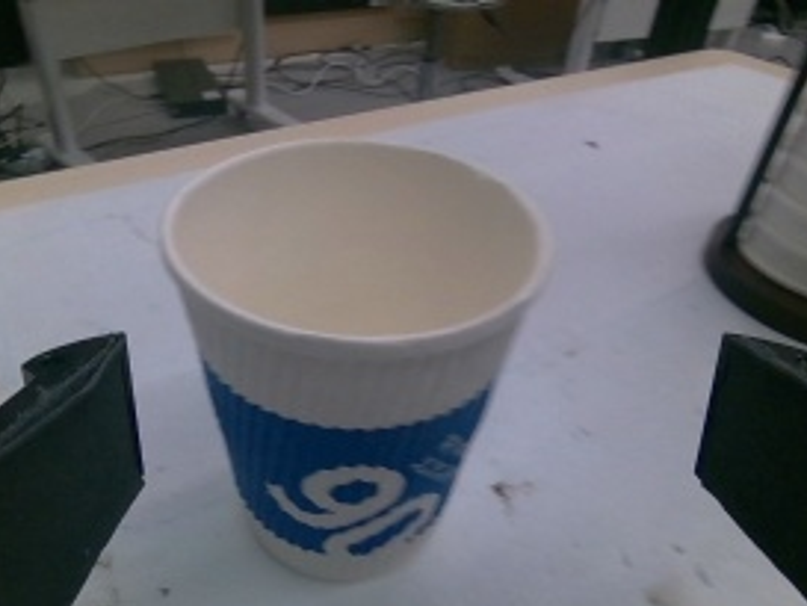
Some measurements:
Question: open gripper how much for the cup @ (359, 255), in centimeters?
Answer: 6.8 cm

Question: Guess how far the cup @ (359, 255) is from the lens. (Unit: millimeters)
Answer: 169 mm

